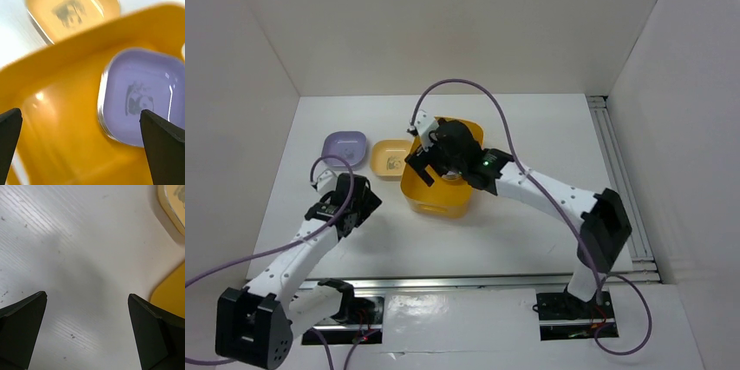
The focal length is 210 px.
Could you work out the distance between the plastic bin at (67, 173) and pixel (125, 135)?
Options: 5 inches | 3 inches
5 inches
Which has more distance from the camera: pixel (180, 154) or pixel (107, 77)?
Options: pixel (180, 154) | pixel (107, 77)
pixel (107, 77)
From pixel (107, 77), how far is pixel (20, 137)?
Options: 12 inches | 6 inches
6 inches
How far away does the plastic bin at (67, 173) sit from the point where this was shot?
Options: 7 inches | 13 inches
13 inches
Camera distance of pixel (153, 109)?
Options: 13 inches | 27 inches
13 inches
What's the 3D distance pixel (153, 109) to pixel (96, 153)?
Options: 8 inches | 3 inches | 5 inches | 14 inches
5 inches
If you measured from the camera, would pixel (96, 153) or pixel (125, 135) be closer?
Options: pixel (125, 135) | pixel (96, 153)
pixel (125, 135)
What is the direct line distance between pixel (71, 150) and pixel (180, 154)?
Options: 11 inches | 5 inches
11 inches
